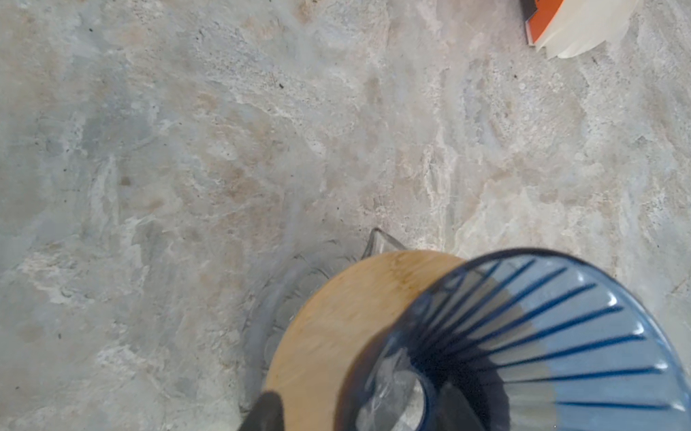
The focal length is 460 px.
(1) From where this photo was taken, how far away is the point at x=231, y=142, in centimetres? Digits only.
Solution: 25
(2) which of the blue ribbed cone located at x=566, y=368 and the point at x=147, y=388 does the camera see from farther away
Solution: point at x=147, y=388
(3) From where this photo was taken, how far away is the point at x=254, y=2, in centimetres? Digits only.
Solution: 26
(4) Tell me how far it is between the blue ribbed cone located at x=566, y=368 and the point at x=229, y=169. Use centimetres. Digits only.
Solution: 18
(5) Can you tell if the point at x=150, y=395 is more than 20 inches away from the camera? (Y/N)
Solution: N
